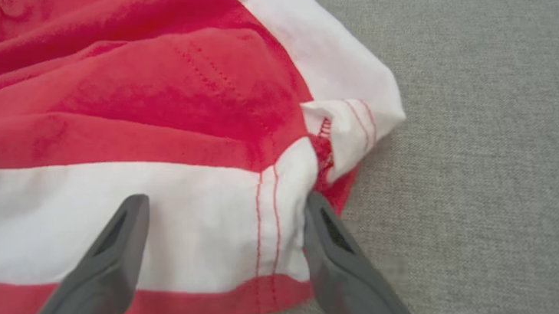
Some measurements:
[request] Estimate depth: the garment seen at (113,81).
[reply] Approximately 0.117 m.
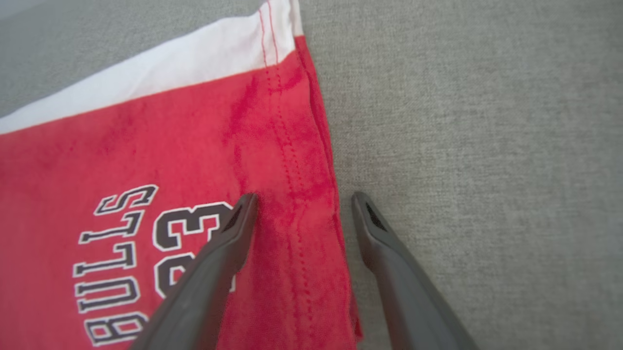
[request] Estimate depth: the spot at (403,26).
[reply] Approximately 0.117 m.
